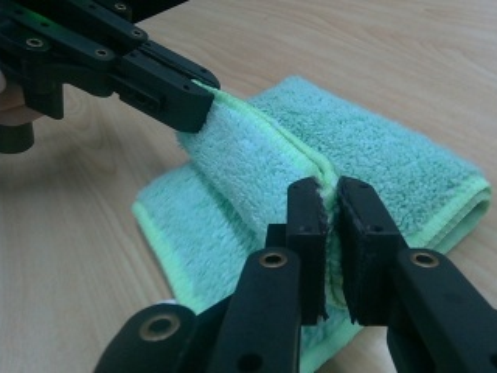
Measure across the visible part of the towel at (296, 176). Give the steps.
Real size ≈ 14.4 cm
Edges: (136, 215), (435, 143)
Size in pixels = √((435 - 136)² + (215 - 143)²) = 308 px
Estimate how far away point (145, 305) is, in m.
0.146
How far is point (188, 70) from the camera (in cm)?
15.7
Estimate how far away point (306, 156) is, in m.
0.107
